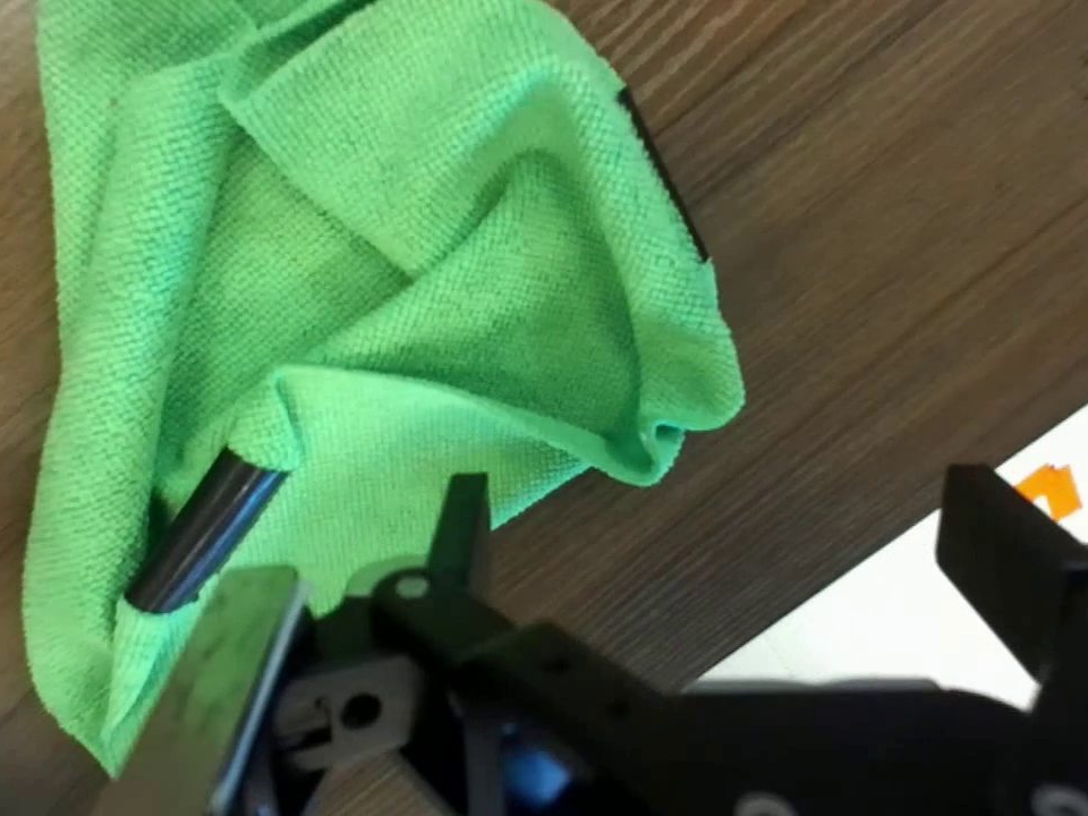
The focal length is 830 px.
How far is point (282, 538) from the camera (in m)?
0.24
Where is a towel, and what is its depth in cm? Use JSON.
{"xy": [383, 270], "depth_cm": 22.2}
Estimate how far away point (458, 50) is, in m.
0.19
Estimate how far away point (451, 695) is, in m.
0.10
